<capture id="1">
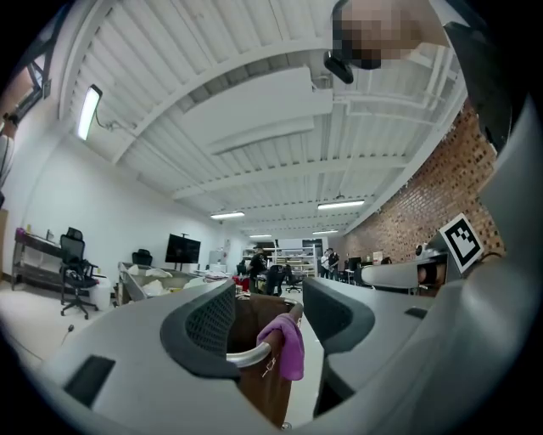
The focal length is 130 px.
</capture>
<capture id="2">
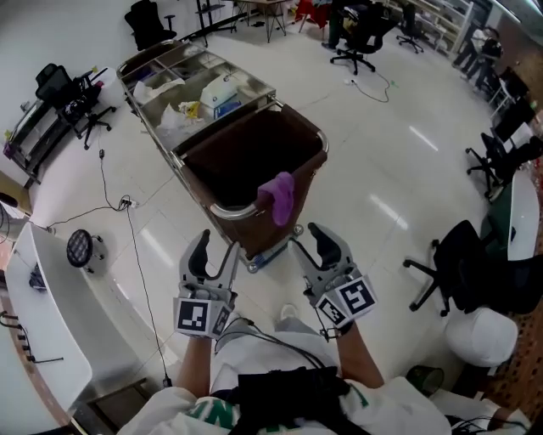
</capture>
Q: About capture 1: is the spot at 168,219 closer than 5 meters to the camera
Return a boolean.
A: true
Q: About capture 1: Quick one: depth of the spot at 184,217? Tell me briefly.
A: Somewhere near 3.72 meters.
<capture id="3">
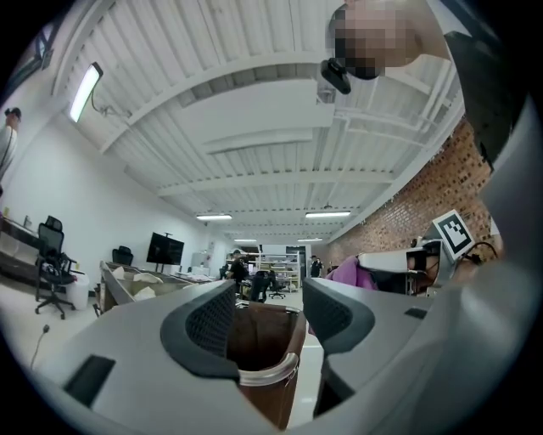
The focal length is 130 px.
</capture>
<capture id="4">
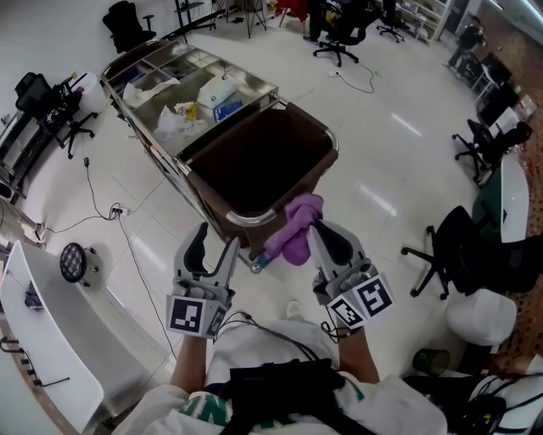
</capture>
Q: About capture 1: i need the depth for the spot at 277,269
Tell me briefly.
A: Its depth is about 2.64 meters.
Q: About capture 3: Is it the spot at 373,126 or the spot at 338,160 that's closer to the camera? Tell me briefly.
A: Should be the spot at 373,126.
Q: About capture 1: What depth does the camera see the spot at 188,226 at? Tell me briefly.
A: About 3.83 meters.
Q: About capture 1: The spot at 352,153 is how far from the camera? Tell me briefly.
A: Its depth is about 1.81 meters.
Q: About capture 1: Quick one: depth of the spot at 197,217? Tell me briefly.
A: Somewhere near 4.27 meters.
